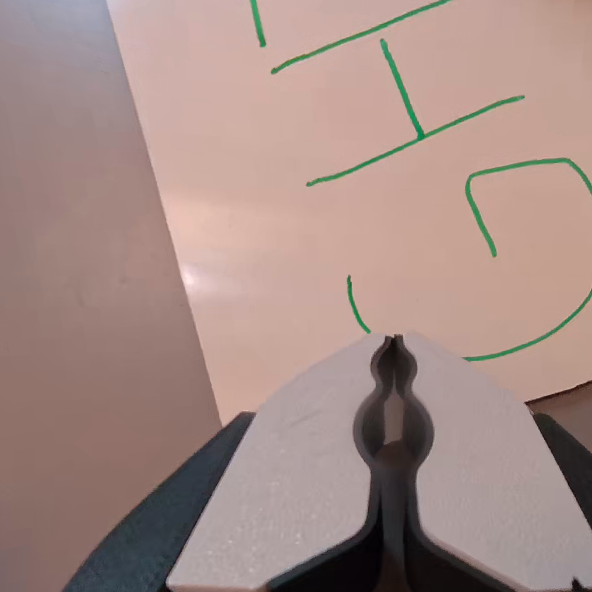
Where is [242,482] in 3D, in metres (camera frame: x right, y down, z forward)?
(-0.008, 0.032, 0.079)

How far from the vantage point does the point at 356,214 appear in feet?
0.515

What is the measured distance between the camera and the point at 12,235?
17.9 centimetres

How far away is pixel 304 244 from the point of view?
0.158m

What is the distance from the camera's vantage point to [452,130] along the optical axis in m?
0.157

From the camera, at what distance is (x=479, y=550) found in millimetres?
59

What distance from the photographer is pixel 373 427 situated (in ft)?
0.321

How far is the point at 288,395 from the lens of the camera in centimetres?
10.1

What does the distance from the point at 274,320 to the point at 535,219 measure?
90 mm

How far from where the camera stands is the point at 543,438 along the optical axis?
0.078 metres

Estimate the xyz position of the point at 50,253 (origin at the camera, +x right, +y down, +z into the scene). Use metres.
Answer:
(-0.074, -0.011, 0.175)

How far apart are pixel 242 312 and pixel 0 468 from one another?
88 millimetres

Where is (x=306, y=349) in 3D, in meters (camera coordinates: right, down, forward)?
(0.005, 0.018, 0.150)

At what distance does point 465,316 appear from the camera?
0.142m
